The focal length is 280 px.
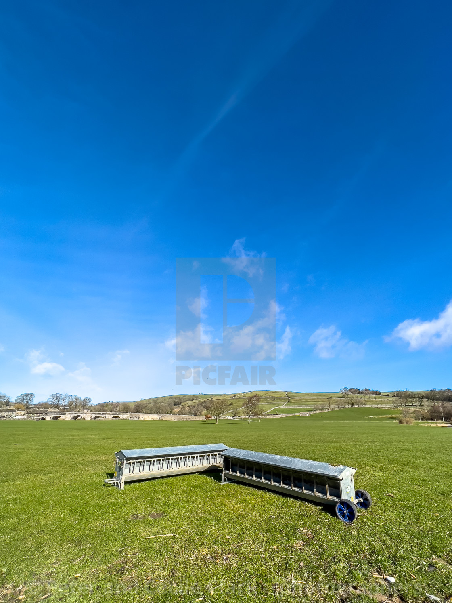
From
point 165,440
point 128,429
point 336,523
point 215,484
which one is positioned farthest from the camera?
point 128,429

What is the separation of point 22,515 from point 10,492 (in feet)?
11.5

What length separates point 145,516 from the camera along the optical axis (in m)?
10.1

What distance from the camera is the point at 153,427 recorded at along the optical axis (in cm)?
6378

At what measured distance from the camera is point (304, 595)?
596 centimetres

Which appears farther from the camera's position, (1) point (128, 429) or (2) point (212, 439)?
(1) point (128, 429)

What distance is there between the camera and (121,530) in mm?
8906

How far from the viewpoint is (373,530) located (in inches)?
345

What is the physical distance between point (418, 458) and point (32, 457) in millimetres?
28475

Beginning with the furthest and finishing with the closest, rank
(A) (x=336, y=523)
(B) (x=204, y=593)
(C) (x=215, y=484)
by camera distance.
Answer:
(C) (x=215, y=484)
(A) (x=336, y=523)
(B) (x=204, y=593)

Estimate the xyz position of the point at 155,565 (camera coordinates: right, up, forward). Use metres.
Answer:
(-1.78, -6.70, 7.03)

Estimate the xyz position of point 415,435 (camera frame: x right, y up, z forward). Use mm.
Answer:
(26493, -18734, 38656)

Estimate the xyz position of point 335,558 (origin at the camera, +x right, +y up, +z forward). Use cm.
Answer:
(289, -676, 727)

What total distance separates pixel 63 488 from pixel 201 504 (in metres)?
6.98

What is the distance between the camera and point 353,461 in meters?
18.9

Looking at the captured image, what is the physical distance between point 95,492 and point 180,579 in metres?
8.05

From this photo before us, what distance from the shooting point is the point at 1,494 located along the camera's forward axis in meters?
12.5

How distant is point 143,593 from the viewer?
6.01 m

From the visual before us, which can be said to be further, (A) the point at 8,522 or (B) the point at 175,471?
(B) the point at 175,471

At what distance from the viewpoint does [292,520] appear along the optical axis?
9.68 metres

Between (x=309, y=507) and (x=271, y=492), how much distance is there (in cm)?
244

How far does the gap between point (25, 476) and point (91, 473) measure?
3377mm

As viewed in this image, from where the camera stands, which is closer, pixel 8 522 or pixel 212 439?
pixel 8 522
